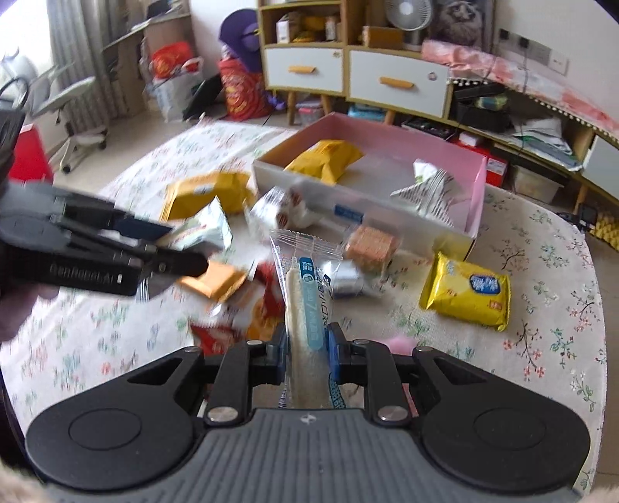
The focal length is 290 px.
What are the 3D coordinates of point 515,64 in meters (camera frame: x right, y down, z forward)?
(0.708, -0.677, 0.601)

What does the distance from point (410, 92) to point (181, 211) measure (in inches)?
35.68

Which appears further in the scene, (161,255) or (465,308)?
(465,308)

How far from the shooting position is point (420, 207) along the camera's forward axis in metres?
0.28

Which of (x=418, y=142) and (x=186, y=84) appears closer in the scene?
(x=418, y=142)

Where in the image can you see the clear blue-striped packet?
[307,305]

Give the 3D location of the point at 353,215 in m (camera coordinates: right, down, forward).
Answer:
(0.047, -0.048, 0.284)

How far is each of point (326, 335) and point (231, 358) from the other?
0.05m

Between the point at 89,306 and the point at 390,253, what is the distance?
1.048ft

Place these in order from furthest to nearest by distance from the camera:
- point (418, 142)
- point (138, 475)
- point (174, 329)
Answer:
1. point (418, 142)
2. point (174, 329)
3. point (138, 475)

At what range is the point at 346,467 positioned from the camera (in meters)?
0.04

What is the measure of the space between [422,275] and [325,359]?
17.1 cm

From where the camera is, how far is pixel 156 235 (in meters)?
0.21

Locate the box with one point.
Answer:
(480, 181)

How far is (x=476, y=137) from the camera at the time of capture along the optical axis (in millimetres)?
831

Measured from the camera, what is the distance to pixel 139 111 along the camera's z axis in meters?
1.80

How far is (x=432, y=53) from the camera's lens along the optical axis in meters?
0.70

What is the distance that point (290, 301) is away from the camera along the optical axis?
0.14m

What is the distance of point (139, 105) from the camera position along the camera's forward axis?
176.1cm
